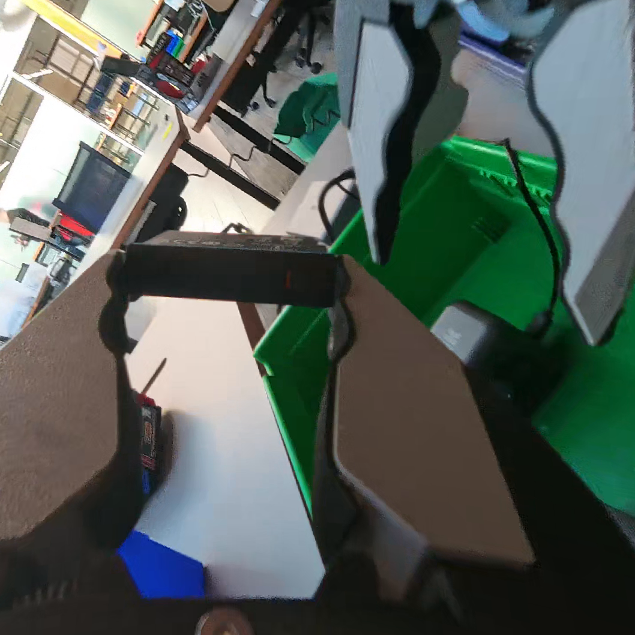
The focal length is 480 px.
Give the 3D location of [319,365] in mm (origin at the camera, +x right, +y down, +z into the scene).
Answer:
(-4, 38, 411)

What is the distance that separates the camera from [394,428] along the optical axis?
3.25 inches

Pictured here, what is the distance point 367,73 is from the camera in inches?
7.21

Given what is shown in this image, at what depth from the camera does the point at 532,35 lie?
0.552 feet

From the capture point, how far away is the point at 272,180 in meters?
2.84

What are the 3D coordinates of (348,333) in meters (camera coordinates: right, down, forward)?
(0.005, 0.003, 0.103)

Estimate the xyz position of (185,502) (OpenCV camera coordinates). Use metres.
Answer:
(-0.125, 0.167, 0.432)

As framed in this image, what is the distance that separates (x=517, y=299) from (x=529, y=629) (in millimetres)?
324

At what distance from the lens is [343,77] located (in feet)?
0.63

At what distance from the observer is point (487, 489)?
7.6 centimetres

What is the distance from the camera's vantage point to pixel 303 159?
7.408 ft

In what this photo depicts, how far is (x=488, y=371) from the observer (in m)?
0.29

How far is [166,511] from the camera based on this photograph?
450 mm
